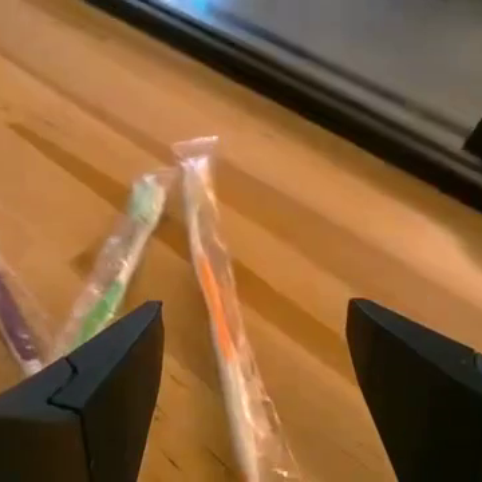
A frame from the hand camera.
Vertical misalignment, gripper frame, to the wrapping near x=268, y=463: how much and which way? (in cm) -> 9.3 cm down
How far is the wrapping near x=268, y=463 in front of your fingers, counting only the gripper's forward direction? (in cm) -> 3.8 cm
How far left/right must the TCP travel to sit in line with the wrapping near x=268, y=463? (in cm) -> 0.9 cm right
